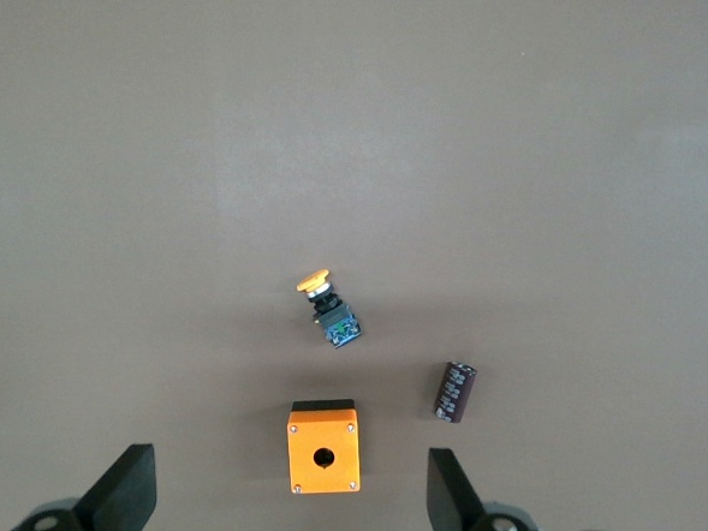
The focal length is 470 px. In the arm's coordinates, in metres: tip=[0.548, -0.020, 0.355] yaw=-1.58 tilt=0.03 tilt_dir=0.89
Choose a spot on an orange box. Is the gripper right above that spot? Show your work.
Orange box: pixel (321, 448)
Spot straight below the gripper: (320, 315)
Offset right in the image ≈ -0.001 m
Offset up in the image ≈ -0.141 m
Image right, in the arm's axes = (cos(yaw), sin(yaw)) = (cos(-1.58), sin(-1.58)) = (-0.009, -1.000)
Image up, in the arm's axes = (-sin(yaw), cos(yaw)) = (1.000, -0.009)
Move = offset right × image right + offset up × image up = -0.001 × (-0.009, -1.000) + (-0.141) × (1.000, -0.009) = (-0.141, 0.002) m
Goal = tip + move = (0.548, -0.020) + (-0.141, 0.002) = (0.407, -0.018) m
Distance to move = √((-0.141)² + 0.002²) = 0.141 m
Lined up (within 0.02 m)? 0.141 ≥ 0.02, so no
